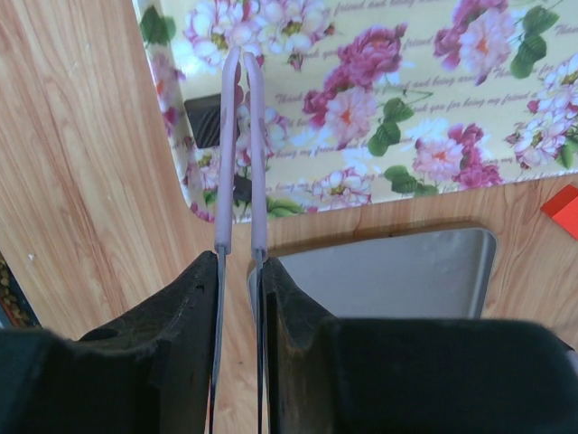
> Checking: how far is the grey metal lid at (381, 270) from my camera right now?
The depth is 30.2 cm.
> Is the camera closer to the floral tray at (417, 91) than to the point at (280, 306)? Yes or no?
no
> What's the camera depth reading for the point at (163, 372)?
Roughly 6.6 cm from the viewpoint.
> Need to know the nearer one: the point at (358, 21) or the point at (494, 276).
The nearer one is the point at (358, 21).
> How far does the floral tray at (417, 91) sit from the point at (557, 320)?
Roughly 27.1 cm in a straight line.
